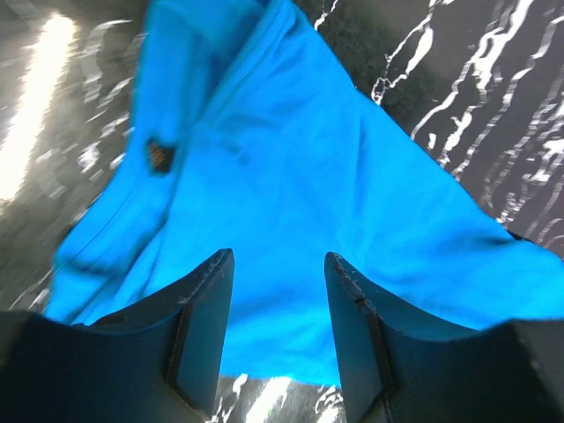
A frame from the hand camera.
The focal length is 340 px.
(1) Would a 0.06m advance of the TCP along its approach vector fall short of the blue cloth at pixel <293, 171>? (Y/N)
Solution: Y
(2) What's the horizontal offset of the blue cloth at pixel <293, 171> from the tool tip in this view (m)? Tell me briefly.
Solution: 0.007m to the right, approximately.
